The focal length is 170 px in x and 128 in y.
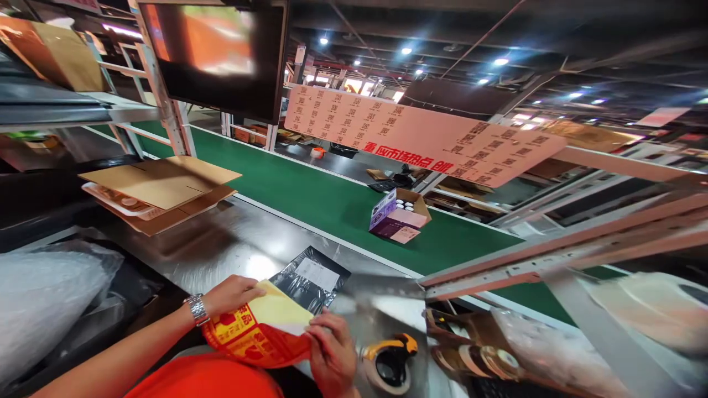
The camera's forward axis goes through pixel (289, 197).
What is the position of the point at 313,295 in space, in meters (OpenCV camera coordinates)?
(0.071, 0.389, 0.520)

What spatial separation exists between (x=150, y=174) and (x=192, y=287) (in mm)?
642

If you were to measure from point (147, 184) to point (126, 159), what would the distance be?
79.1 cm

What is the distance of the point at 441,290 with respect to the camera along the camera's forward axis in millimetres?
725

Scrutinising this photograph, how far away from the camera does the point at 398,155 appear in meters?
0.474

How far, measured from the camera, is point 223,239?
0.962 m

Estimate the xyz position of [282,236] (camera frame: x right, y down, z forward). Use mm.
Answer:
(-38, 271, 915)

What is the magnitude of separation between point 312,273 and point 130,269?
81.2 centimetres

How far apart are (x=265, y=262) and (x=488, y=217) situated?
2.030 m

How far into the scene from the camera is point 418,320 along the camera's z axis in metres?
0.668

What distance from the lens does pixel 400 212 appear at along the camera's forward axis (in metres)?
0.903

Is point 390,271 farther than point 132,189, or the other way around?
point 390,271

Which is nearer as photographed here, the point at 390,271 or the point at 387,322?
the point at 387,322

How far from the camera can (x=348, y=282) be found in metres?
0.752

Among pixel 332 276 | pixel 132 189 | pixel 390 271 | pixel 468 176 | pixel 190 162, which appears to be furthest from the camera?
pixel 190 162

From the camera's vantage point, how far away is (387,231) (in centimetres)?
100.7

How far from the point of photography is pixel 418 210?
0.975 metres

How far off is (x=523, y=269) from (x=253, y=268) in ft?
2.846

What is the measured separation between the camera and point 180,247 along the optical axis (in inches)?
35.83

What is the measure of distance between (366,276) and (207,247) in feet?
2.649

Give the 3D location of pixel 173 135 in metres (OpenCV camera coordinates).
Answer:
(-0.598, -0.422, 0.893)

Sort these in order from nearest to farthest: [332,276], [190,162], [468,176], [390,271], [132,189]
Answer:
1. [468,176]
2. [332,276]
3. [132,189]
4. [390,271]
5. [190,162]

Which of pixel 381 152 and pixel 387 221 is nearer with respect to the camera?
pixel 381 152
